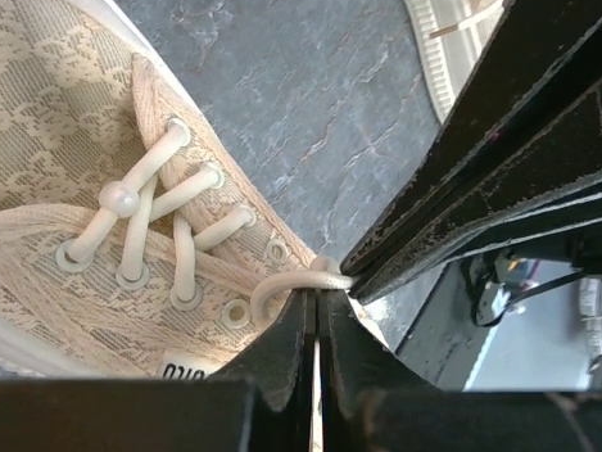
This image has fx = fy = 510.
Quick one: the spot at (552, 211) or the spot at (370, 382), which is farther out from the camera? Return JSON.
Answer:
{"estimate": "spot at (552, 211)"}
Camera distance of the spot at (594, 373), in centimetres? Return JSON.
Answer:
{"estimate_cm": 88.1}
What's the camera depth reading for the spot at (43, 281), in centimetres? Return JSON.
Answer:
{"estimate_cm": 12.7}
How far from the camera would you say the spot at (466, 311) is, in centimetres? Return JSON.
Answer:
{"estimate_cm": 44.1}
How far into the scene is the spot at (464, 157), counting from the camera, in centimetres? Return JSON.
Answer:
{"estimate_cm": 10.6}
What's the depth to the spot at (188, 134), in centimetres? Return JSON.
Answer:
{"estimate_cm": 15.4}
